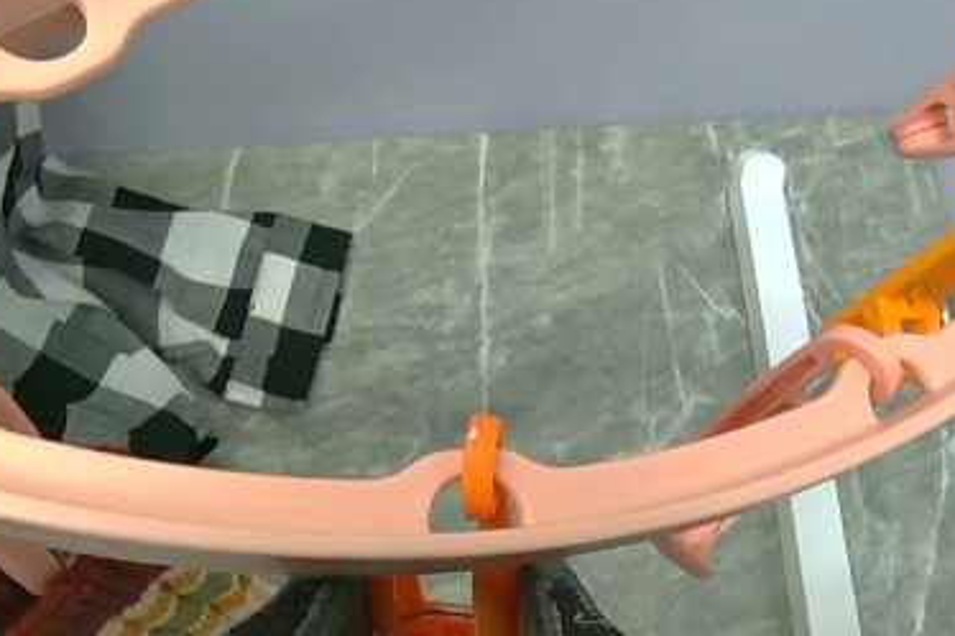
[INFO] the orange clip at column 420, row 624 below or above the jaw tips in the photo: below
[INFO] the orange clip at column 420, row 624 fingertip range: 1.1 cm
